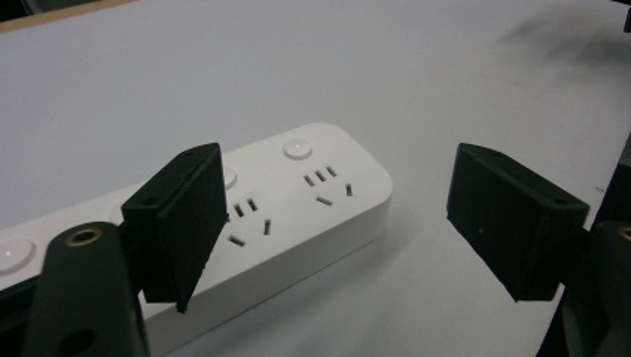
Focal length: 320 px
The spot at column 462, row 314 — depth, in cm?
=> Approximately 14.4cm.
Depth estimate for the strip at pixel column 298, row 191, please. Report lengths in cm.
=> 15.1cm, roughly.
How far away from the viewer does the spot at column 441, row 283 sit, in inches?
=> I'd say 6.1in.
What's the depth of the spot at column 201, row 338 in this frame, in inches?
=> About 5.3in.
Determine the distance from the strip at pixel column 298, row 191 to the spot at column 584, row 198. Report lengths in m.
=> 0.175m
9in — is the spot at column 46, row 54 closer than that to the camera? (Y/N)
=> N.
